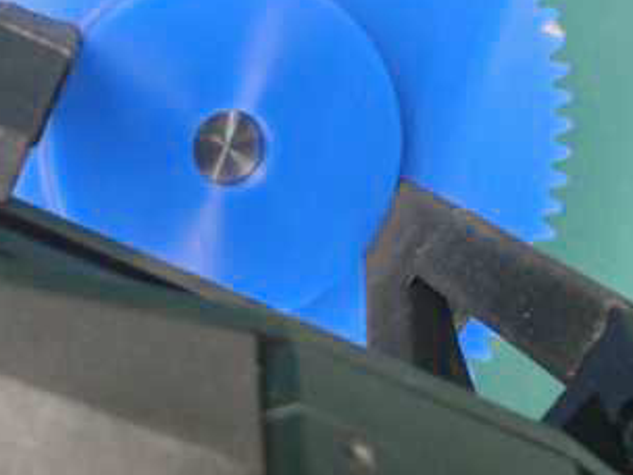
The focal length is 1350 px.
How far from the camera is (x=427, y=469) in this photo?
10.0 centimetres

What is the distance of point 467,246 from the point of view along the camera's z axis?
0.576ft

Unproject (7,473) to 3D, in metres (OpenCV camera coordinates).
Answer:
(-0.021, 0.016, 0.090)

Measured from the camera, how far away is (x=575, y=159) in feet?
0.955

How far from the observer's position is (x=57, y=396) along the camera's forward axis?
9.0 cm

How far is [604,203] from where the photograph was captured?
294mm

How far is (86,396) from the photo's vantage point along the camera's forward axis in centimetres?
9.1

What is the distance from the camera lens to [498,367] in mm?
299

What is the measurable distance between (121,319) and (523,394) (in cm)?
21.0

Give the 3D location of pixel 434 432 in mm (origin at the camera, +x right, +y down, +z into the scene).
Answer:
(9, 15, 105)

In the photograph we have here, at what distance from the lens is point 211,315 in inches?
4.28

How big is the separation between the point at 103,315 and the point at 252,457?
0.058 ft

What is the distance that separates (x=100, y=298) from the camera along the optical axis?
10.3 cm

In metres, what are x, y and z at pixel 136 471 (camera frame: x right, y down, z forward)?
(-0.012, 0.016, 0.090)
